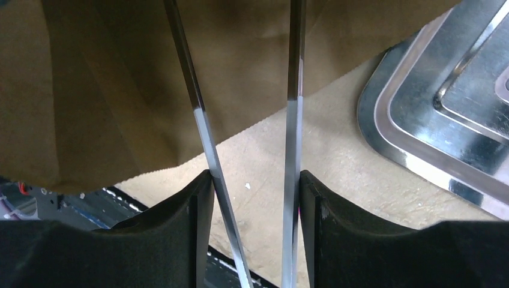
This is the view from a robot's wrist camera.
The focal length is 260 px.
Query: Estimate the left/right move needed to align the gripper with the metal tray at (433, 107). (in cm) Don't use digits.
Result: eleven centimetres right
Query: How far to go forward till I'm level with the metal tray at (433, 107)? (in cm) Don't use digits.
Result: four centimetres
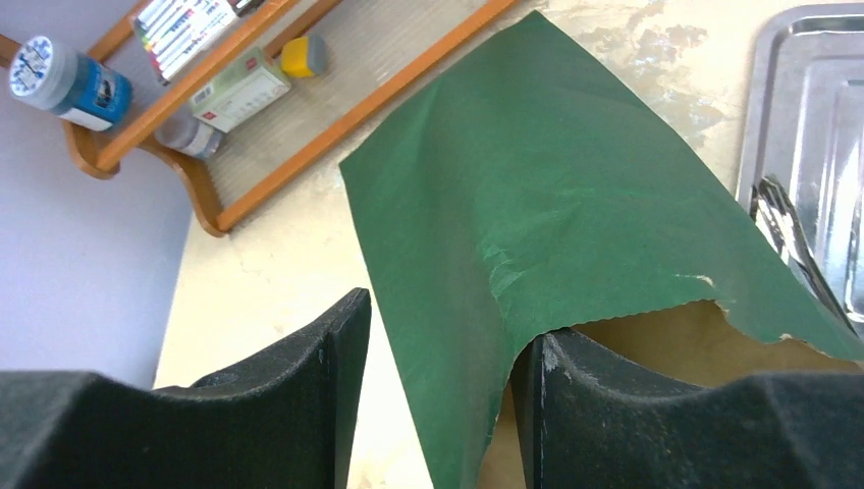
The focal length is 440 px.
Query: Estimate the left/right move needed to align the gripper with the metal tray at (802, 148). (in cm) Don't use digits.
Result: thirty-one centimetres right
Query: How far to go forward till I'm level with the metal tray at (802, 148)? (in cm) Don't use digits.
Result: twenty-two centimetres
